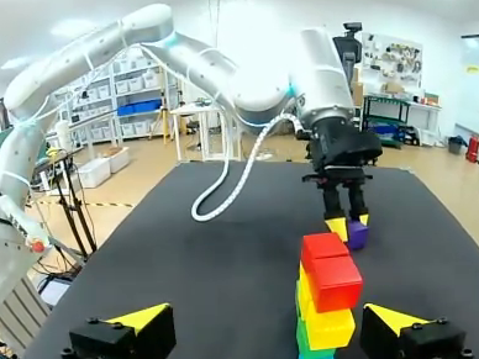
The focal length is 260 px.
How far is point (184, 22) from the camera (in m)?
3.364
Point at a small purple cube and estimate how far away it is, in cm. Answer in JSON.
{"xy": [358, 231], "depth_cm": 37.6}
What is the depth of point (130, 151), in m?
3.537
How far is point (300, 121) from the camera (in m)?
0.407
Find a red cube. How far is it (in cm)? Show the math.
Position in the image: (333, 278)
Opposite edges: (332, 256), (339, 309)
Apparent size = √((339 - 332)² + (309 - 256)²) = 53 px
Actual size ≈ 3.9 cm
Distance from the camera = focal length · actual size / apparent size = 260 · 3.9 / 53 = 19.1 cm
